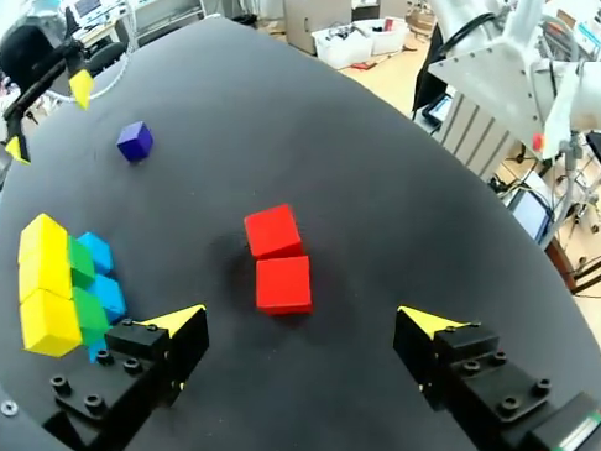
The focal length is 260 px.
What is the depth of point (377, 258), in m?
0.184
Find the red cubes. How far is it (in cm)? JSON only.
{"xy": [277, 265], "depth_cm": 15.5}
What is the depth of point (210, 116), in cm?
28.1
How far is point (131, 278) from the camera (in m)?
0.186
